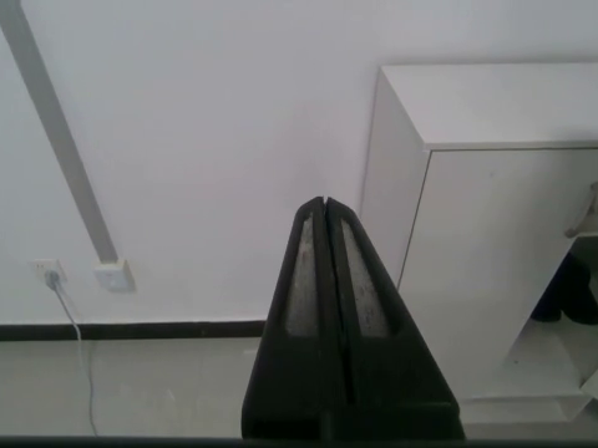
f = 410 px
Query: Tell me which of point 432,65 and point 432,205 sits nearer to the lens.
Result: point 432,205
Query: Point 323,30 is how far from the camera?
Result: 56.7 cm
Query: Estimate how far from the lens point 461,264 is.
Result: 52.1 cm
Query: From the camera, how far is point 386,18?
Result: 56.2 cm
